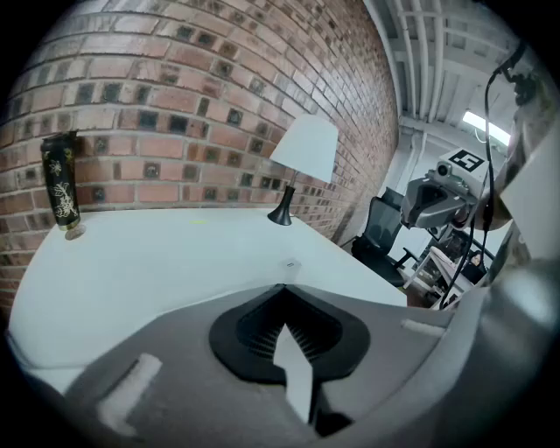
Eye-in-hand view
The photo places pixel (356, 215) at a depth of 1.82 metres.
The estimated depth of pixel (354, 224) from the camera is 2.04 metres.
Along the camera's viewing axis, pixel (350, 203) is 1.32 metres out.
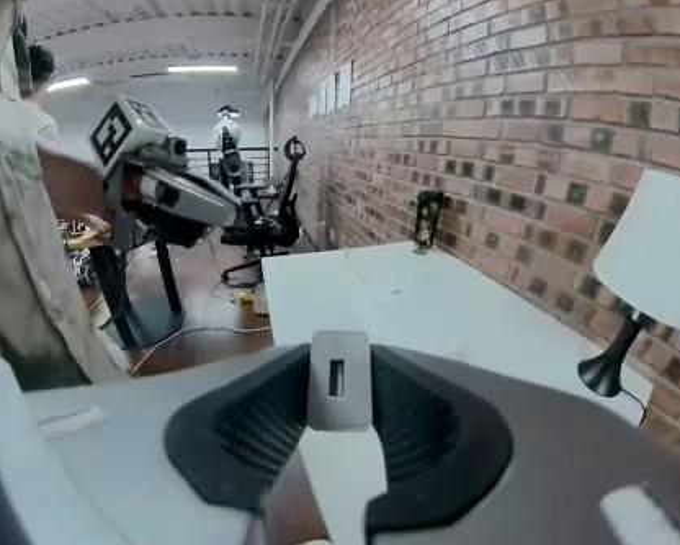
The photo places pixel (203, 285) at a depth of 1.88 metres.
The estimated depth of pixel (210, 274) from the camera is 2.03 metres.
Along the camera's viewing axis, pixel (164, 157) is 0.21 metres out.
